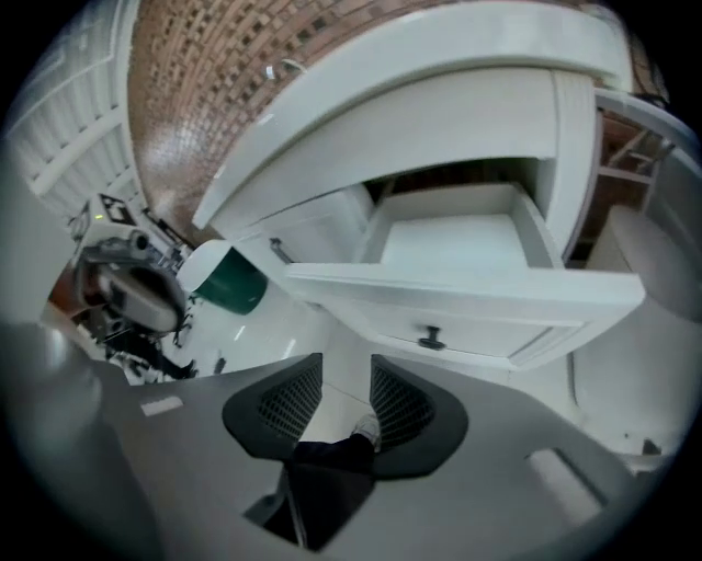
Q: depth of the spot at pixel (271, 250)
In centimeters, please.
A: 56.0 centimeters, roughly.
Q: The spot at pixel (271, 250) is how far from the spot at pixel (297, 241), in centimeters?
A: approx 17.6 centimeters
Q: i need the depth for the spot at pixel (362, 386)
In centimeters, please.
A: 62.0 centimeters or so.
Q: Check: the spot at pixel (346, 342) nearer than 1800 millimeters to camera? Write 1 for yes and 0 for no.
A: 1
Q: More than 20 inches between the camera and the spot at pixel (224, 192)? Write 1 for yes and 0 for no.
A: 0
